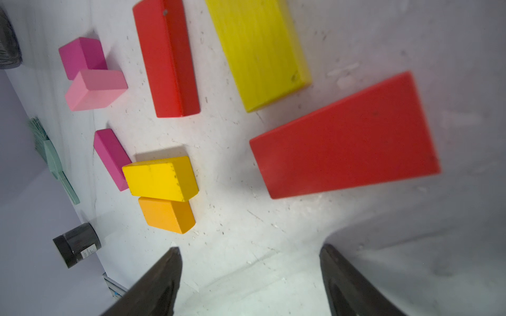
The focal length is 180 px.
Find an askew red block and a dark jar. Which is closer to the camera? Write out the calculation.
Askew red block: at (348, 137), depth ~ 6.2 cm
Dark jar: at (76, 243), depth ~ 38.8 cm
Compare the depths: 6.2 < 38.8
Answer: askew red block
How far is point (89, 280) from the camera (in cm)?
52.7
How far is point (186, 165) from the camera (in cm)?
13.5
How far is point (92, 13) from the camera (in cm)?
15.4
